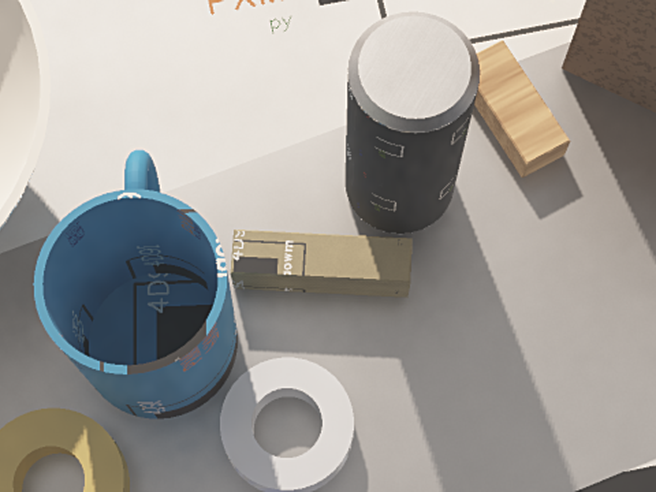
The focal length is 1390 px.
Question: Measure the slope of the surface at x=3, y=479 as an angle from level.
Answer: approximately 0°

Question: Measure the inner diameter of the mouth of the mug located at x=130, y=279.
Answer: approximately 0.071 m

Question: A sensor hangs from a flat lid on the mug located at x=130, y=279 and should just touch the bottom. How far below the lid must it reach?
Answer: approximately 0.099 m

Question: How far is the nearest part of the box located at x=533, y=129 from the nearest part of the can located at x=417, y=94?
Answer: approximately 0.028 m

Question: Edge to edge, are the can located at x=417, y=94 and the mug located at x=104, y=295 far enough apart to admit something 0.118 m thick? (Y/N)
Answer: N

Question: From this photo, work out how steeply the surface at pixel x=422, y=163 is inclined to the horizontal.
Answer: approximately 90°

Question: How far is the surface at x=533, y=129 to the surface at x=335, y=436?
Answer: approximately 0.177 m

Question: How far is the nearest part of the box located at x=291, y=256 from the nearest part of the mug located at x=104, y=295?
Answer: approximately 0.006 m

